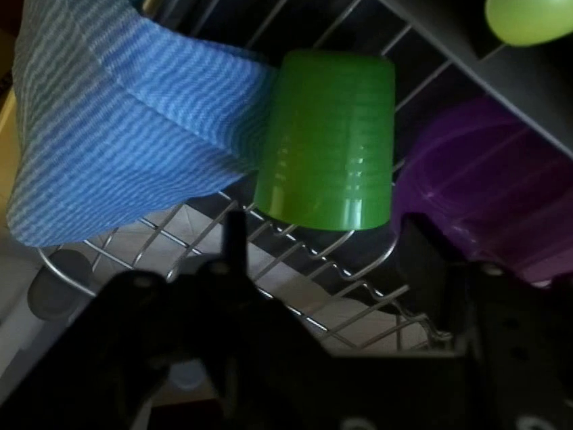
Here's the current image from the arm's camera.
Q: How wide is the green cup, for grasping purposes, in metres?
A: 0.059 m
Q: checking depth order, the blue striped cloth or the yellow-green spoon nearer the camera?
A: the yellow-green spoon
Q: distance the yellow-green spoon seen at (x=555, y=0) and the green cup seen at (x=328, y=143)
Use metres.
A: 0.097 m
